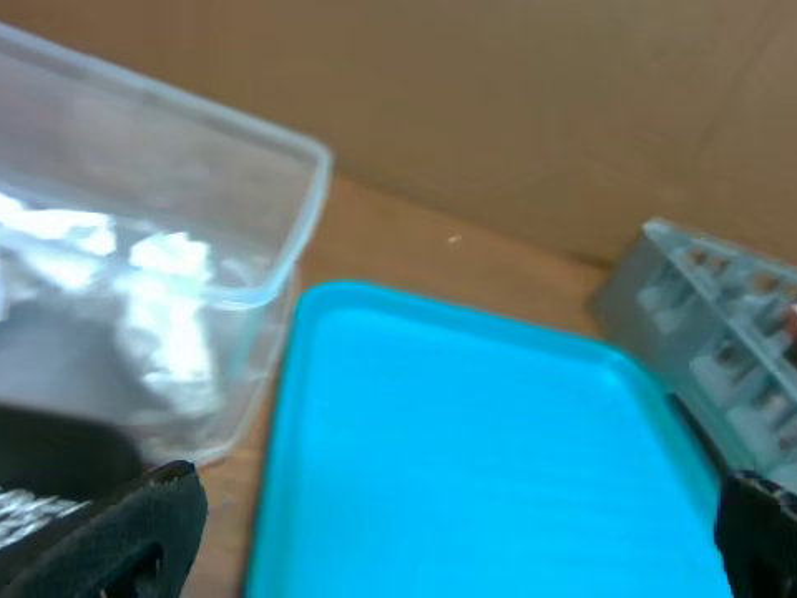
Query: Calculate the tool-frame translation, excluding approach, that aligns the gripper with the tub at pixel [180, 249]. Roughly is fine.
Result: left: 0.14 m, down: 0.02 m
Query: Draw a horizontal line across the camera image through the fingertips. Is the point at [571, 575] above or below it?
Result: below
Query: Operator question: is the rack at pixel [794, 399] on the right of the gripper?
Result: yes
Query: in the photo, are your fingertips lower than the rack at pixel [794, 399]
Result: yes
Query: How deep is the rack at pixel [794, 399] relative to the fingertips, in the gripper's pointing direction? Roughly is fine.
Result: roughly 0.22 m
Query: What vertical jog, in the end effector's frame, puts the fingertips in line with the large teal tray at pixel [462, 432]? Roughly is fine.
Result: down: 0.15 m
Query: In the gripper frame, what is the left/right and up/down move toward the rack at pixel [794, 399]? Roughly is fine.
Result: right: 0.22 m, down: 0.14 m
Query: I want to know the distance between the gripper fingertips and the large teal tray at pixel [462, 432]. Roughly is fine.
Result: roughly 0.25 m
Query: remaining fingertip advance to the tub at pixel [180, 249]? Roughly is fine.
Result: roughly 0.18 m
